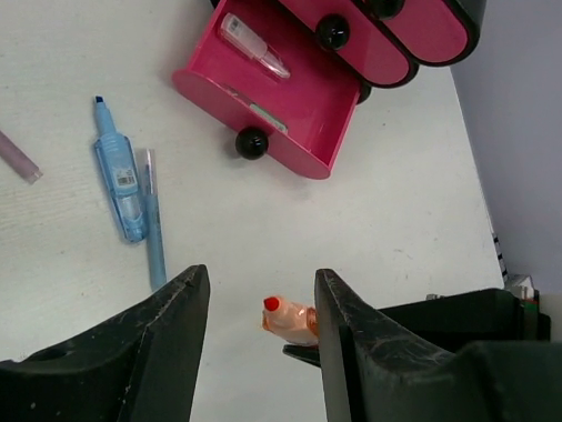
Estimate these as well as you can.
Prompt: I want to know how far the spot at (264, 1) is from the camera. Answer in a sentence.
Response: The spot at (264, 1) is at a depth of 43.4 centimeters.

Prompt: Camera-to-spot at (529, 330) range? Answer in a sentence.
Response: The distance from the camera to the spot at (529, 330) is 18.9 centimeters.

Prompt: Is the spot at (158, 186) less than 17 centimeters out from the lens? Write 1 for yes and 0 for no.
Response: 0

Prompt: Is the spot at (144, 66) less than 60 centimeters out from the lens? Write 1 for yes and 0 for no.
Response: 1

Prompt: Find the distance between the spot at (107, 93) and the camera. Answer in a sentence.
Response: The spot at (107, 93) lies at roughly 35.3 centimeters from the camera.

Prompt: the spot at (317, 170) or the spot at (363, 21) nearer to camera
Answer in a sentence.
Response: In the depth comparison of the spot at (317, 170) and the spot at (363, 21), the closer one is the spot at (363, 21).

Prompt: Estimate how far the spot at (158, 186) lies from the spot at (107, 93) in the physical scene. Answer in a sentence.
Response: The 3D distance between the spot at (107, 93) and the spot at (158, 186) comes to 8.4 centimeters.

